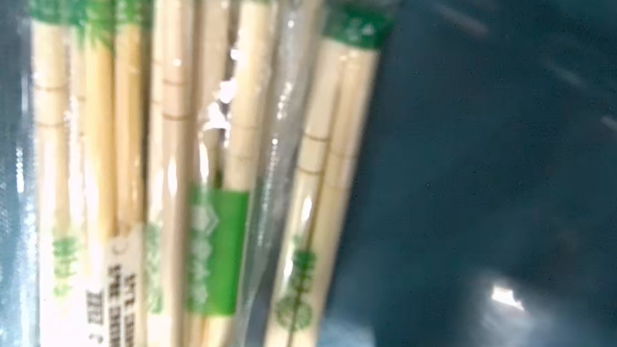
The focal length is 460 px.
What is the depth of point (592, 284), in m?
0.08
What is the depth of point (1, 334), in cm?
11.2
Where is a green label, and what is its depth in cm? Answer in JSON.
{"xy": [216, 206], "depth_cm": 8.4}
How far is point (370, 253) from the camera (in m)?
0.09
